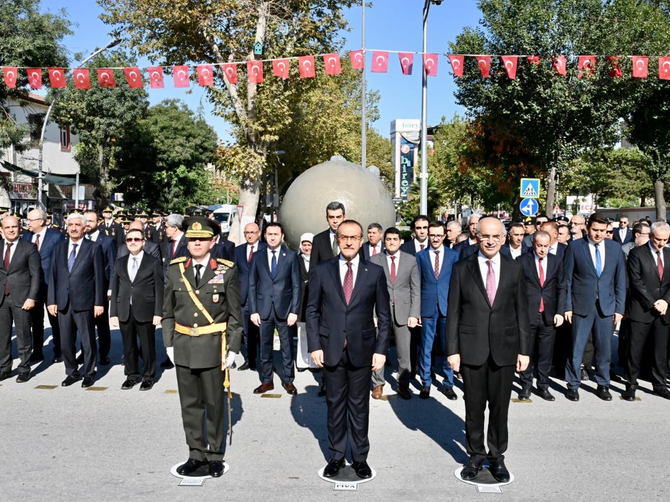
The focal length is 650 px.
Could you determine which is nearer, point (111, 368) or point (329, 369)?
point (329, 369)

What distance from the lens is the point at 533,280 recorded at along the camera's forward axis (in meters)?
7.12

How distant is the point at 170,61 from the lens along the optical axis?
24143 millimetres

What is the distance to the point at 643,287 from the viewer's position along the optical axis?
24.3ft

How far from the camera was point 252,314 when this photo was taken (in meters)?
7.58

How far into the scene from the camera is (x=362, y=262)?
512 cm

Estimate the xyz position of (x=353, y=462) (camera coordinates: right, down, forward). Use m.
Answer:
(0.15, 1.63, 5.01)

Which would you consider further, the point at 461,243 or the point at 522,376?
the point at 461,243

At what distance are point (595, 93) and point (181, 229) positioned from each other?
19709 mm

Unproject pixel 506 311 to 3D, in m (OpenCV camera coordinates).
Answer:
(1.32, 0.46, 4.96)

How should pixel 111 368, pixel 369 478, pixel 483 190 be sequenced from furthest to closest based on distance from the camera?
pixel 483 190 → pixel 111 368 → pixel 369 478

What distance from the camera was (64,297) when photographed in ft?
25.7

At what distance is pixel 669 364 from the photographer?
8212mm

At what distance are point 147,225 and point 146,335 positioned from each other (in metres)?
6.53

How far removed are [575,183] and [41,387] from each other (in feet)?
150

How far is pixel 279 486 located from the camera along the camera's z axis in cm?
475

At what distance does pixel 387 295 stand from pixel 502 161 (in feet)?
83.4

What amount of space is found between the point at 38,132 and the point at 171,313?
33941 mm

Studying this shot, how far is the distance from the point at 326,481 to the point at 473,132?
26.5m

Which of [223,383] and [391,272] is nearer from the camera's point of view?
[223,383]

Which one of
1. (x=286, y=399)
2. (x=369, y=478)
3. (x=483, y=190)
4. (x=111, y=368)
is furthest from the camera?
(x=483, y=190)

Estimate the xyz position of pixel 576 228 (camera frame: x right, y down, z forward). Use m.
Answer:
(4.59, -0.43, 12.21)

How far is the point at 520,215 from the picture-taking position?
32.2 meters
